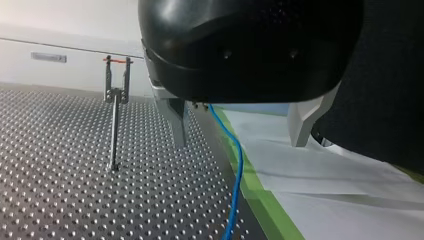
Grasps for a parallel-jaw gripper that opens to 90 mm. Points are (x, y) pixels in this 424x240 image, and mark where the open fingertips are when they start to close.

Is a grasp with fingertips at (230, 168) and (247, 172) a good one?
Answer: Yes

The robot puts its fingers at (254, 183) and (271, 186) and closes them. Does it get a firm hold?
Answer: No

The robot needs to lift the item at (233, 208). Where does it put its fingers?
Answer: [[230, 176], [247, 179]]

